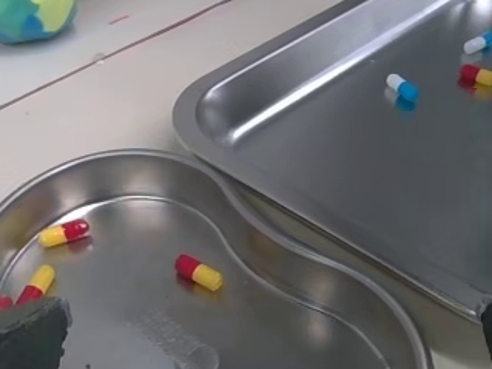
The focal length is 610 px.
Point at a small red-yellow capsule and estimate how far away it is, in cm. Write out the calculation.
Location: (192, 269)
Edges: (175, 261), (221, 284)
Apparent size = √((221 - 175)² + (284 - 261)²) = 51 px
True size ≈ 2.1 cm
Distance = focal length · true size / apparent size = 610 · 2.1 / 51 = 25.1 cm
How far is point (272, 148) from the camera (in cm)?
29.1
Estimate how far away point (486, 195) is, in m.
0.26
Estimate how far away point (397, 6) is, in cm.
36.5
